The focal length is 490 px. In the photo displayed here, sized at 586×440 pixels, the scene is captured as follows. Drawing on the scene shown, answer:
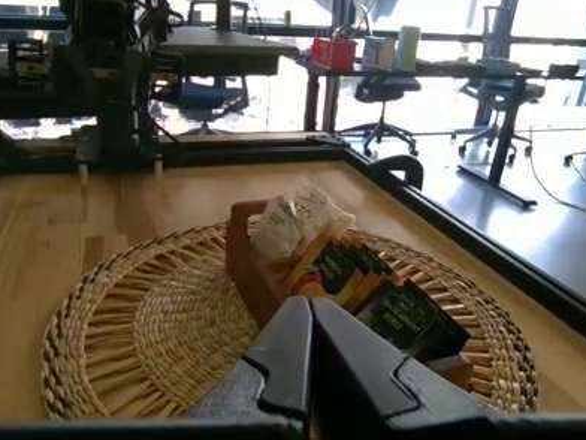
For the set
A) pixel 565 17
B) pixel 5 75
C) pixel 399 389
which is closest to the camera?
pixel 399 389

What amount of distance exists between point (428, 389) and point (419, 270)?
0.45 metres

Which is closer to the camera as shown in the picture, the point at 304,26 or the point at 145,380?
the point at 145,380

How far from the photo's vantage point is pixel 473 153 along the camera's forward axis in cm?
368.9

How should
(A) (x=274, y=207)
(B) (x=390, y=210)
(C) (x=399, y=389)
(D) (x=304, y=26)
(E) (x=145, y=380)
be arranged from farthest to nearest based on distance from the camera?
(D) (x=304, y=26) > (B) (x=390, y=210) > (A) (x=274, y=207) > (E) (x=145, y=380) > (C) (x=399, y=389)

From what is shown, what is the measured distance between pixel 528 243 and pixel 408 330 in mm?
2641

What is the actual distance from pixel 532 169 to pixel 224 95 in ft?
7.77

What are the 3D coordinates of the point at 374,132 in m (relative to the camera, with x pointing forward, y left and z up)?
(3.516, -0.577, 0.621)

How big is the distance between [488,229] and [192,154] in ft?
7.79

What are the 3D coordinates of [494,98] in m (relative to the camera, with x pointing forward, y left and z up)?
(3.438, -1.384, 0.839)

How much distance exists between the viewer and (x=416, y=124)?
12.121 ft

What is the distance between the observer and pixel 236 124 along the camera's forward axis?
3.42 meters

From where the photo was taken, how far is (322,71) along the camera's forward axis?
8.044 ft

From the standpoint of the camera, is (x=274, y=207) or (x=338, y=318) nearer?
(x=338, y=318)

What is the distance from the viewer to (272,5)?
11.504ft

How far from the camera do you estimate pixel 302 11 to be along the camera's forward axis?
357.0 cm

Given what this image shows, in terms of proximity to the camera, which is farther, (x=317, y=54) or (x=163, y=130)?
(x=317, y=54)

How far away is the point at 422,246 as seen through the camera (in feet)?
1.82

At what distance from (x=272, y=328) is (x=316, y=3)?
3.84 metres

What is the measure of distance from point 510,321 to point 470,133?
3476 mm

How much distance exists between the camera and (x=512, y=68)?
2682mm

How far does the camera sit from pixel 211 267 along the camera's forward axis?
0.47 metres

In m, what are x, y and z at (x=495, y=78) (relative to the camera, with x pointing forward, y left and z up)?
(2.776, -1.125, 0.785)
